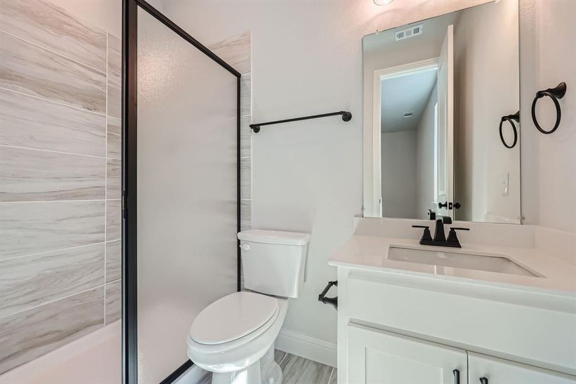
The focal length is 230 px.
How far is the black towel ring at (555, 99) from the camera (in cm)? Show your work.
Opposite edges: (560, 82), (551, 134)
Actual size ≈ 18.4 cm
Size in the image = √((560 - 551)² + (134 - 82)²) = 53 px
Depth = focal length · actual size / size in the image = 230 · 18.4 / 53 = 79.8 cm
